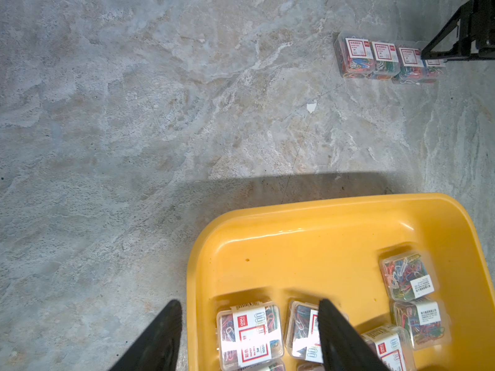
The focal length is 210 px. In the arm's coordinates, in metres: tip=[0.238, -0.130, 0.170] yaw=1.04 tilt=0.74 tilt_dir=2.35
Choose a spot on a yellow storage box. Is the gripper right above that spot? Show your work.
Yellow storage box: pixel (325, 244)
Where the gripper would land: (218, 268)
Gap right in the picture ≈ 0.143 m
Gap up in the picture ≈ 0.025 m
Picture right, in the arm's axes = (cos(yaw), sin(yaw)) = (cos(1.04), sin(1.04)) = (0.506, 0.862)
Picture up, in the arm's axes = (-sin(yaw), cos(yaw)) = (-0.862, 0.506)
Move = gap right × picture right + gap up × picture up = 0.143 × (0.506, 0.862) + 0.025 × (-0.862, 0.506) = (0.051, 0.136) m
Target = tip + move = (0.238, -0.130) + (0.051, 0.136) = (0.289, 0.006) m
Distance to move = √(0.051² + 0.136²) = 0.145 m
Lined up (within 0.02 m)? 0.145 ≥ 0.02, so no
